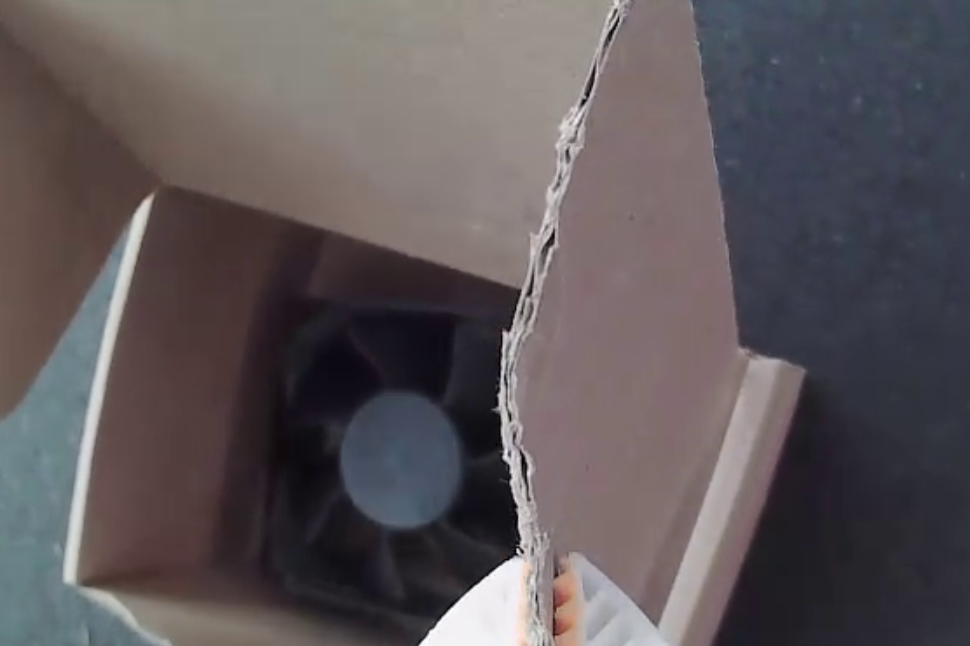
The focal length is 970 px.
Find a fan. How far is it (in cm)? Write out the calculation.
Position in the image: (391, 460)
Endpoints: (384, 619), (407, 308)
Size in the image = √((407 − 384)² + (619 − 308)²) = 312 px
Physical size ≈ 10.2 cm
Distance = focal length × physical size ÷ size in the image = 970 × 10.2 ÷ 312 = 31.7 cm
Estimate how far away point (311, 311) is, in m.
0.320
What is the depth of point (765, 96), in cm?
27.4
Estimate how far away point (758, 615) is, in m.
0.276
